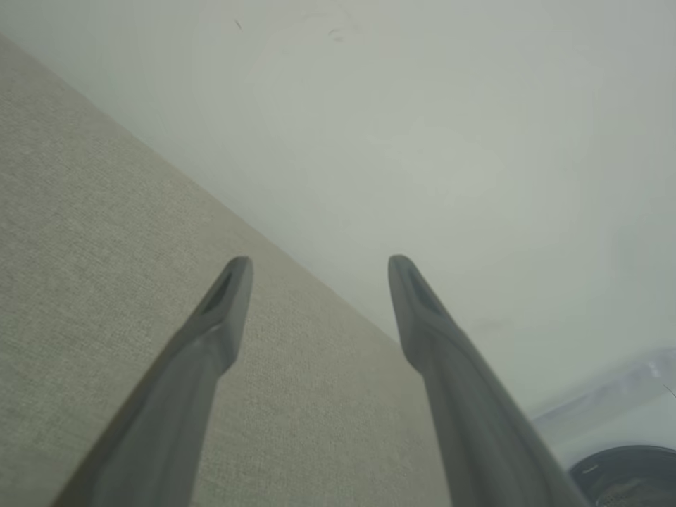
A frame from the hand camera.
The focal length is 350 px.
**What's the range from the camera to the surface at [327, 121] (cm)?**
56.4 cm.

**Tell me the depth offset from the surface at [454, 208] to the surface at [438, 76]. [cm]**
-13.5 cm.

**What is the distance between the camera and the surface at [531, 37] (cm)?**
53.0 cm.

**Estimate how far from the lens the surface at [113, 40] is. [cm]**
46.2 cm.

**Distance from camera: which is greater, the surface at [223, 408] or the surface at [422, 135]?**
The surface at [422, 135].

